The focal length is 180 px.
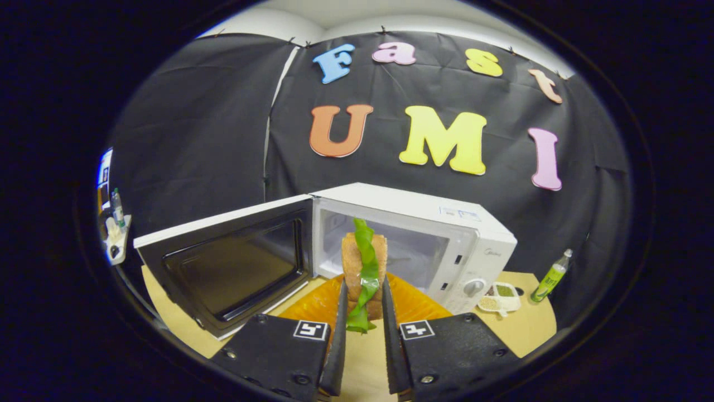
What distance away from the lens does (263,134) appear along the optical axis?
0.759 meters

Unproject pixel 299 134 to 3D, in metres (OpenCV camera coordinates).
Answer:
(-0.286, -0.387, 0.770)

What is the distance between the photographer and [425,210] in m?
0.383

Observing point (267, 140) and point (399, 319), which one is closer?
point (399, 319)

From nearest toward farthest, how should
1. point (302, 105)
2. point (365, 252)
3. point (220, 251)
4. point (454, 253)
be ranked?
point (365, 252)
point (220, 251)
point (454, 253)
point (302, 105)

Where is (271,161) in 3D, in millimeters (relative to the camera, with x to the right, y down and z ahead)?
(-467, -265, 847)

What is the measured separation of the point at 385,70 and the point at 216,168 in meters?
1.036

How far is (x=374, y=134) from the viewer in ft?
2.331

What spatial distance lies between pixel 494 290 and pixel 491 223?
0.294 meters

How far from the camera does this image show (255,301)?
0.267 metres

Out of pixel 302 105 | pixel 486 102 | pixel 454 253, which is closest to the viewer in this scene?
pixel 454 253

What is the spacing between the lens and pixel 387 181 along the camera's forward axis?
73.4 centimetres

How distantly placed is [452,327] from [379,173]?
2.356 ft

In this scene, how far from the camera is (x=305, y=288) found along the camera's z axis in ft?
1.341

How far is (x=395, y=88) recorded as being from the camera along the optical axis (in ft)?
2.083

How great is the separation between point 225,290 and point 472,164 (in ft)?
2.811

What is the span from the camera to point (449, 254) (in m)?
0.302

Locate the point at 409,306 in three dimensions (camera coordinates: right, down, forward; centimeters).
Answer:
(3.0, 6.8, 8.8)

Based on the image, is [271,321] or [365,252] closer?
[271,321]

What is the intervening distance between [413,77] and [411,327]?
3.074 ft

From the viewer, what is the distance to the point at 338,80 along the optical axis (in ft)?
2.189

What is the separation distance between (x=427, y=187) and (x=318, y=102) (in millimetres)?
666

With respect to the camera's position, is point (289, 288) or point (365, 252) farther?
point (289, 288)
